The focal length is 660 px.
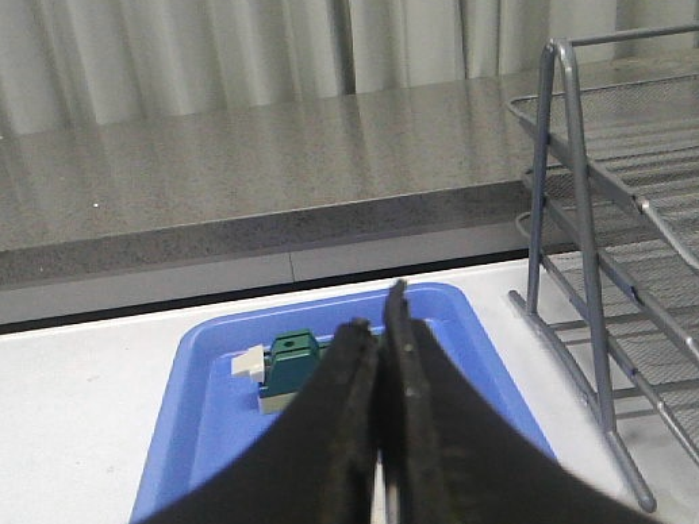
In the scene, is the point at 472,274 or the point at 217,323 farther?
the point at 472,274

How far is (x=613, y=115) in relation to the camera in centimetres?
61.5

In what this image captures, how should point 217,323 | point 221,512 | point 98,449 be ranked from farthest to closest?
point 217,323 > point 98,449 > point 221,512

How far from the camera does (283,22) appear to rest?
122.7 centimetres

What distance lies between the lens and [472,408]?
87 mm

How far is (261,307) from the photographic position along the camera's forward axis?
706mm

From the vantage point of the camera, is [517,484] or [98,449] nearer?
[517,484]

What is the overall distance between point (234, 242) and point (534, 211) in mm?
325

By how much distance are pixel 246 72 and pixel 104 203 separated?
52.3cm

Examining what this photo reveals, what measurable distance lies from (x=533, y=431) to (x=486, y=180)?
335 mm

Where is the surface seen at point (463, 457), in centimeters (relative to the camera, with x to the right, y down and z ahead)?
(1.3, 2.2, 7.6)

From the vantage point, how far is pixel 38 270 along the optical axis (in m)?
0.712

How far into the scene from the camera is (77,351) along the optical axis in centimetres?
68.2

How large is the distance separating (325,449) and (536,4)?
1313 mm

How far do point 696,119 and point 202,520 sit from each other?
659 millimetres

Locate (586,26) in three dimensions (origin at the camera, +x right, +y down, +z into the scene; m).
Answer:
(0.453, -0.451, 1.228)

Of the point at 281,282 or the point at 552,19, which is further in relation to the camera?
the point at 552,19

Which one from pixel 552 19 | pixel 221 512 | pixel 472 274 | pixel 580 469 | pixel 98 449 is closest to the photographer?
pixel 221 512

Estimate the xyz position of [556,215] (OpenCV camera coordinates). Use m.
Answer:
(0.160, -0.036, 0.506)

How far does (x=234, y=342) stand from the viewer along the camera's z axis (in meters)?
0.629

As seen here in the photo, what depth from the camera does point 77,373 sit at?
2.118 ft

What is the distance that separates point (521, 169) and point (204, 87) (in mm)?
749

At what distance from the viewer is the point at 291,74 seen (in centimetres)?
127.0
